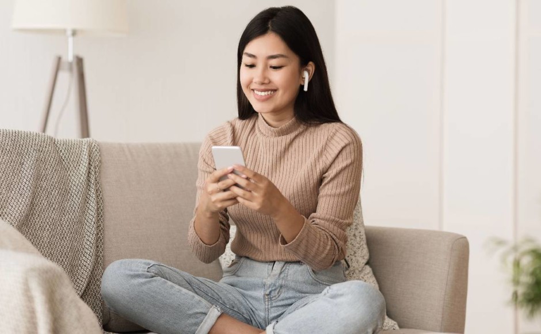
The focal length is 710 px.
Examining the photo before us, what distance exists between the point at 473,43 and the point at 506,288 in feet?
3.49

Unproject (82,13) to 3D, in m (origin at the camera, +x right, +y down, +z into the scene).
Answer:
(-0.74, -0.60, 2.79)

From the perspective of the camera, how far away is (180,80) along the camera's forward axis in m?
3.57

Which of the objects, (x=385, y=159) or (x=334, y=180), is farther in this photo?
(x=385, y=159)

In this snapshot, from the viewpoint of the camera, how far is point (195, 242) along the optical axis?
5.88 feet

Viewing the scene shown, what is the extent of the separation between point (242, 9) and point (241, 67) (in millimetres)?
1927

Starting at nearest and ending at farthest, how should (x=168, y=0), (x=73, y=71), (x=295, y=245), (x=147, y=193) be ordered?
1. (x=295, y=245)
2. (x=147, y=193)
3. (x=73, y=71)
4. (x=168, y=0)

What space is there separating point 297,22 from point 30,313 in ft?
3.37

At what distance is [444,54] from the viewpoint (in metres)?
3.18

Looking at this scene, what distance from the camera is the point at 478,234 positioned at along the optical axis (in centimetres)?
306

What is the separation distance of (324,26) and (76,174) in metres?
2.24

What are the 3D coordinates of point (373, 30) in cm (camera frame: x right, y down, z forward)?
(49, -65, 338)

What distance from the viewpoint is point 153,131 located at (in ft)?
11.6

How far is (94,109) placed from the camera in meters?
3.37

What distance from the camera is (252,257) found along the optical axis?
179 centimetres

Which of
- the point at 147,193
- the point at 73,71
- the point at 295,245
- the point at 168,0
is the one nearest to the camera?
the point at 295,245

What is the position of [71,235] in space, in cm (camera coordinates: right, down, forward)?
(-52, 18, 183)

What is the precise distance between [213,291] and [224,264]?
33cm

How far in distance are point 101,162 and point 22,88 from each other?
1384mm

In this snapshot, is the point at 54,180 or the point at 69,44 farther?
the point at 69,44

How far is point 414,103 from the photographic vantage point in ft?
10.8

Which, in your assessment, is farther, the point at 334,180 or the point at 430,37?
the point at 430,37

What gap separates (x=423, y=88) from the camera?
3279 mm
